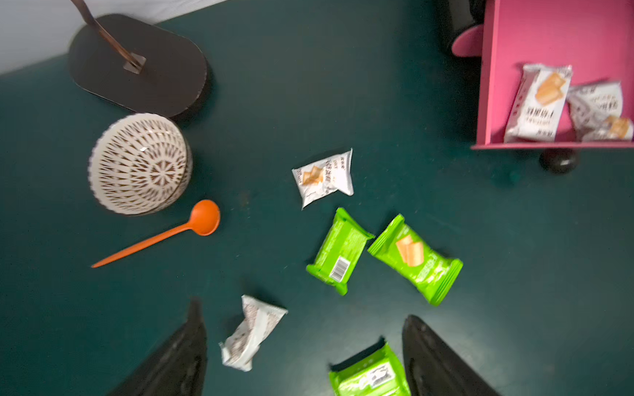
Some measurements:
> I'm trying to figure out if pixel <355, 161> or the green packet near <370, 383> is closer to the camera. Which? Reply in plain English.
Of the two, pixel <355, 161> and the green packet near <370, 383>, the one nearest the camera is the green packet near <370, 383>.
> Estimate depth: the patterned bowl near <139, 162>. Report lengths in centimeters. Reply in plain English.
Relative to the camera, the patterned bowl near <139, 162> sits at a depth of 29.0 centimeters.
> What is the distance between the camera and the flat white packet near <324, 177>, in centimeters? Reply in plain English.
The camera sees the flat white packet near <324, 177> at a depth of 29.8 centimeters.
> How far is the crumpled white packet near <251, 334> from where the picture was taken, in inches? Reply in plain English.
The depth of the crumpled white packet near <251, 334> is 10.0 inches.
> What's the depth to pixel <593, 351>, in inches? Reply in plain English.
Seen from the camera, pixel <593, 351> lies at a depth of 11.1 inches.
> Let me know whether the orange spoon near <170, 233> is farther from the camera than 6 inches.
Yes.
